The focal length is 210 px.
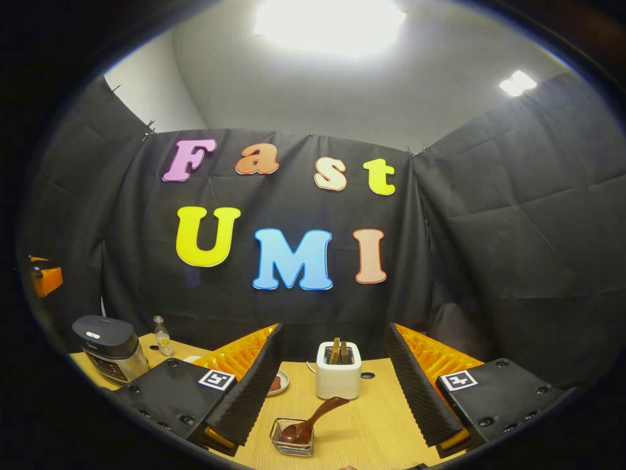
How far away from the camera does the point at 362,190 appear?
1.154 meters

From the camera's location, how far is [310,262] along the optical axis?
0.987 meters

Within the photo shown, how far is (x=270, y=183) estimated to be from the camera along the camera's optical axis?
3.555ft

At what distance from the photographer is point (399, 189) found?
46.72 inches

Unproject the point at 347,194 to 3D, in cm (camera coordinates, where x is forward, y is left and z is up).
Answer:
(112.9, -18.5, 25.2)

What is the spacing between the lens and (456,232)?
80.8 cm

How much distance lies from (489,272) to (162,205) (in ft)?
5.247

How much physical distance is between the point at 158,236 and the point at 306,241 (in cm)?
80.1

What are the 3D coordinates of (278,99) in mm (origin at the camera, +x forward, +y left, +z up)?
(2255, 529, 2054)

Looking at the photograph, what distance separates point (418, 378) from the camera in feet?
0.220

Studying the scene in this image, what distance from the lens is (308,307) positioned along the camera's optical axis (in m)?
0.926

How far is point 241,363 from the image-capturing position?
89 mm

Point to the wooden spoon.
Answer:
(328, 407)

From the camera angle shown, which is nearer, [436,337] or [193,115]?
[436,337]

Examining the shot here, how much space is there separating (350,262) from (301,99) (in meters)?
2.519

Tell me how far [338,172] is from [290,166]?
27.8 centimetres

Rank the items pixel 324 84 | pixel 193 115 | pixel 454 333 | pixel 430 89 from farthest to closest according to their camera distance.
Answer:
pixel 193 115 > pixel 324 84 > pixel 430 89 > pixel 454 333

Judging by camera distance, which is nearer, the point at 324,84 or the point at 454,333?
the point at 454,333
